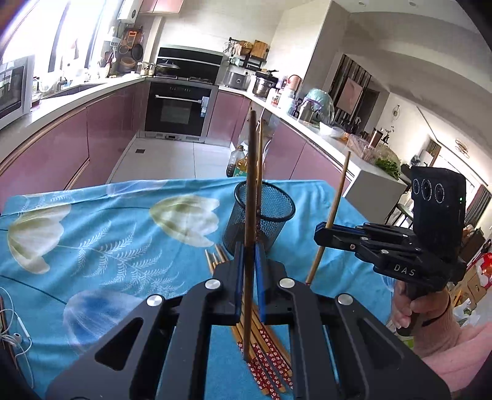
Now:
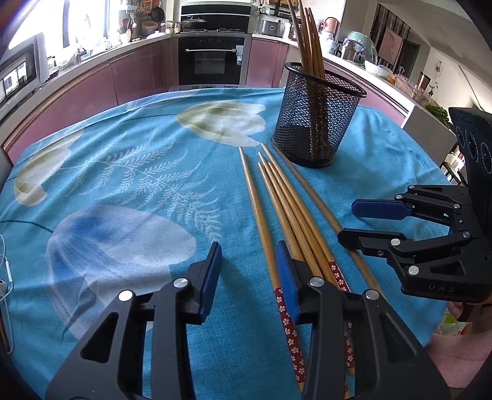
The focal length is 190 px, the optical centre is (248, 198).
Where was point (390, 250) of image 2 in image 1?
moved
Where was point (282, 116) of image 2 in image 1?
[230, 227]
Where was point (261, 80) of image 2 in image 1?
[222, 132]
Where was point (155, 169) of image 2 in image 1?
[140, 265]
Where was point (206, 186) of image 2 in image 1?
[178, 281]
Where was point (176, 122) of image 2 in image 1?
[150, 218]
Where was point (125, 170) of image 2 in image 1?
[118, 262]
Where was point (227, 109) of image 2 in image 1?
[189, 205]
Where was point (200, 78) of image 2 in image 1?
[164, 126]
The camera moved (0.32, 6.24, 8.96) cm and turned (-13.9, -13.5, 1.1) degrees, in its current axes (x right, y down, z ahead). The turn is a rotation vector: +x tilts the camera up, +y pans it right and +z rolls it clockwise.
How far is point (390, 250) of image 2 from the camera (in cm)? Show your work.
Match in image 1: it moved, so can't triangulate
Depth by eye ≈ 9.7 cm
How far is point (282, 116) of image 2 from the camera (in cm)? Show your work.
Match in image 1: (230, 227)
Lens distortion: too large to triangulate
Depth by eye ≈ 18.8 cm
